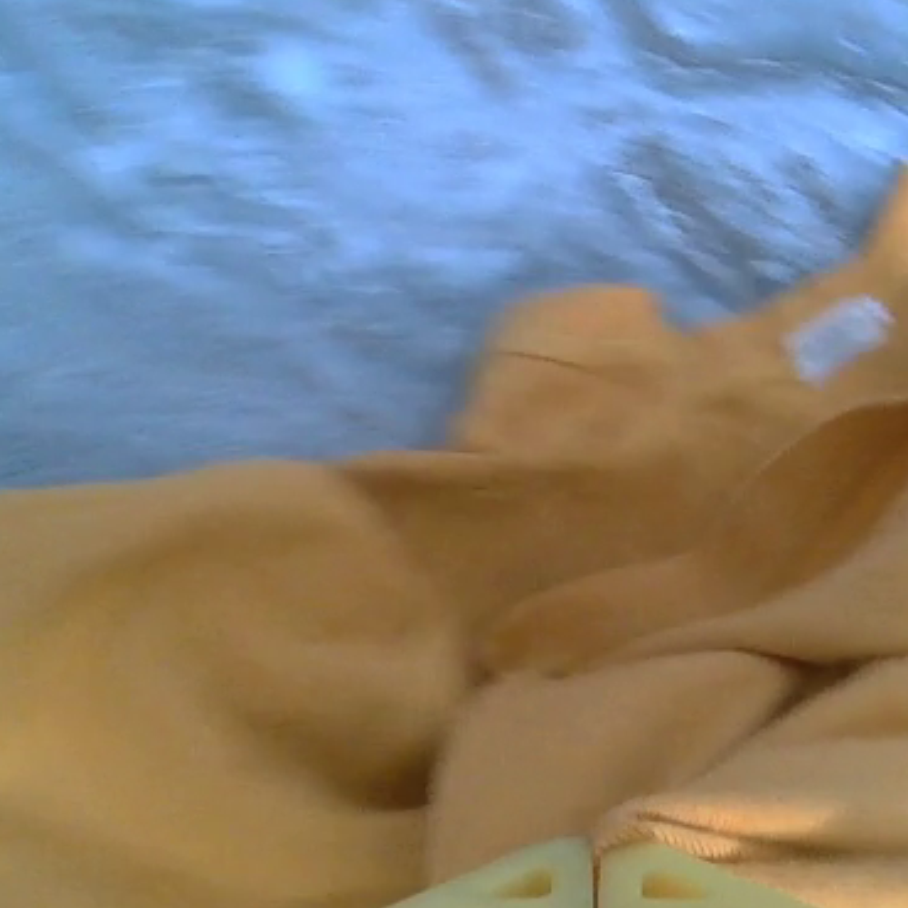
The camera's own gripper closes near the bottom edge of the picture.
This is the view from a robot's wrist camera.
The white neck tag at pixel (840, 340) has a depth from the camera of 312 mm.
Along the tool axis, the t-shirt at pixel (148, 653) sits beyond the tool tip by 88 mm.
To center on the t-shirt at pixel (148, 653), the arm must translate left.
The side of the gripper that the white neck tag at pixel (840, 340) is on is the right.
